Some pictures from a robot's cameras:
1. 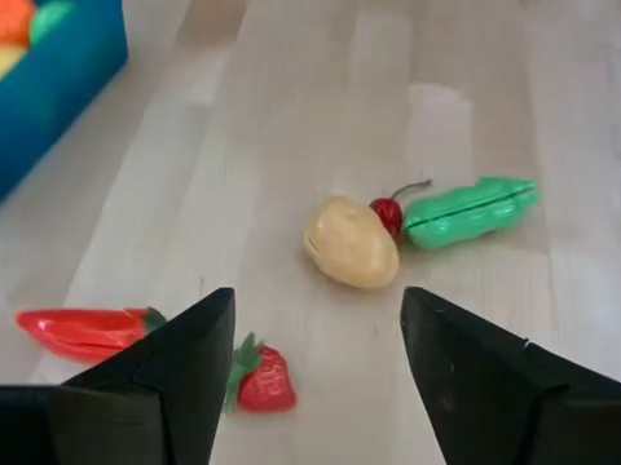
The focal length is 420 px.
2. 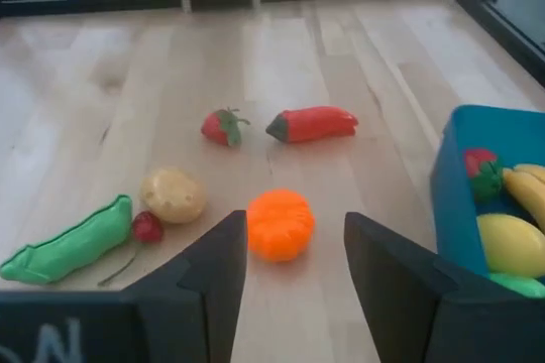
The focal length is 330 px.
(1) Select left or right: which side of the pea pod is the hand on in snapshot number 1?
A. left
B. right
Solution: A.
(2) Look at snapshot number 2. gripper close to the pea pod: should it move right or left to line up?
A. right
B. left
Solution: B.
